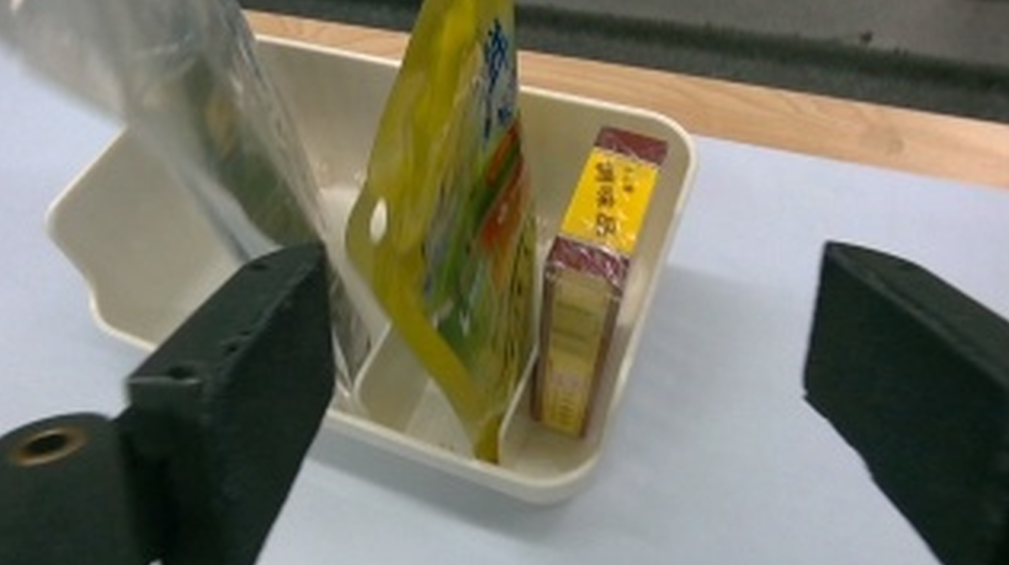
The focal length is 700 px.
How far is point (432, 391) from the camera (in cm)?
30.3
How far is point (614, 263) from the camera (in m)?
0.199
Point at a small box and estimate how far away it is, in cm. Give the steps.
Position in the image: (585, 269)
Opposite edges: (543, 270), (624, 289)
Size in the image = √((624 − 543)² + (289 − 270)²) = 83 px
Actual size ≈ 2.4 cm
Distance from the camera = focal length × actual size / size in the image = 700 × 2.4 / 83 = 20.2 cm
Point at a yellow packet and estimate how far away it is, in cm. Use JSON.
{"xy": [442, 215], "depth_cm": 16.7}
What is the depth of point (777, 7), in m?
1.388
